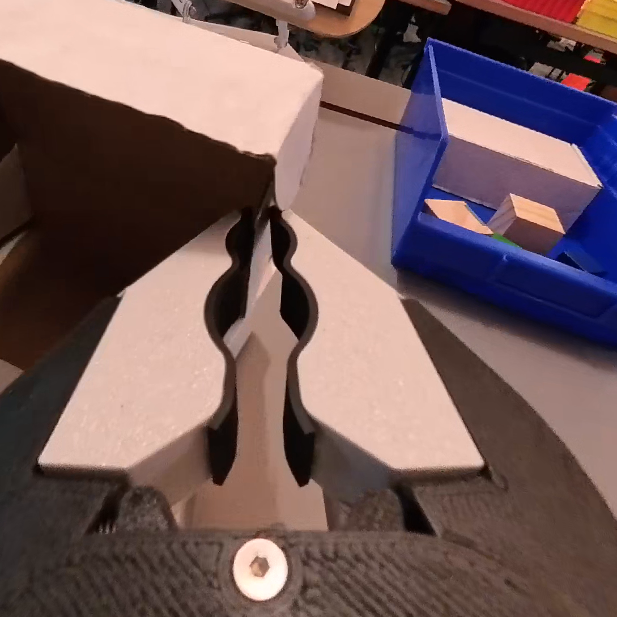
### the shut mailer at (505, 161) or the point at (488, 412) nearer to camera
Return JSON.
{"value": "point at (488, 412)"}

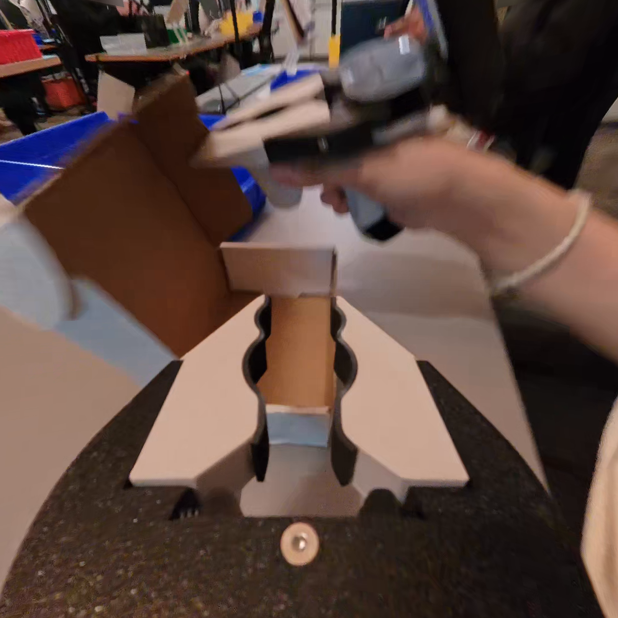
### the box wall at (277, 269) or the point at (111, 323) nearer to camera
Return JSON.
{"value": "point at (111, 323)"}

